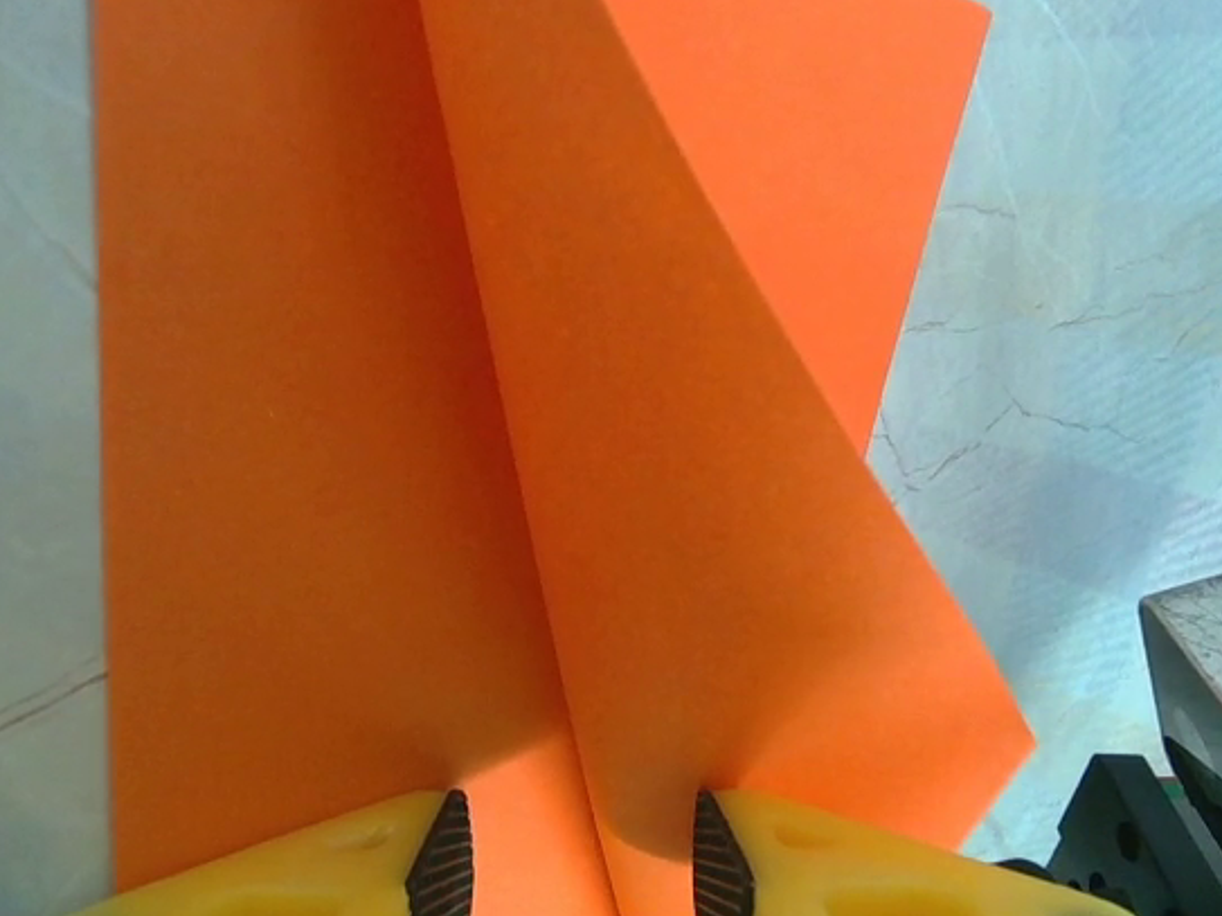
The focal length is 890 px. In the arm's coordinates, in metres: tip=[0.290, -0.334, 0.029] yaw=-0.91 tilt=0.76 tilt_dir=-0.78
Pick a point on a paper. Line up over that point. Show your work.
Paper: at (507, 266)
Going straight down, the gripper lands at: (532, 799)
Error right in the image ≈ -0.004 m
Error up in the image ≈ 0.058 m
Image right, in the arm's axes = (cos(yaw), sin(yaw)) = (cos(-0.91), sin(-0.91)) = (0.614, -0.790)
Image up, in the arm's axes = (-sin(yaw), cos(yaw)) = (0.790, 0.614)
Move = error right · image right + error up · image up = -0.004 · (0.614, -0.790) + 0.058 · (0.790, 0.614) = (0.043, 0.039) m
Target = tip + move = (0.290, -0.334) + (0.043, 0.039) = (0.333, -0.295) m
Distance to move = √(0.043² + 0.039²) = 0.058 m
Already lined up (within 0.02 m)? 0.058 ≥ 0.02, so no
